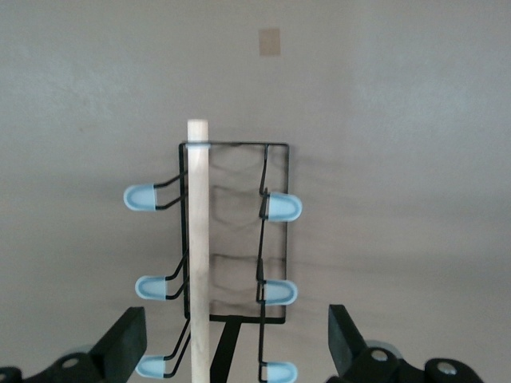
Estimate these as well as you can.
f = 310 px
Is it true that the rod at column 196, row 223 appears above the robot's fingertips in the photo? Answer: yes
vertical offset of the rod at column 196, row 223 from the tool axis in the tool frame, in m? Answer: up 0.039 m
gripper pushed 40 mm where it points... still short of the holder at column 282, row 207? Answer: yes
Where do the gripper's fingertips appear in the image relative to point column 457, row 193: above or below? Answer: below
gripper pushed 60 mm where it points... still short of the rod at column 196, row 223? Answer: no
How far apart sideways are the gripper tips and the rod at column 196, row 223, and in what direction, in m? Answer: left 0.031 m
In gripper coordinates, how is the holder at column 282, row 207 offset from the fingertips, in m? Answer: right 0.028 m / up 0.047 m / forward 0.071 m
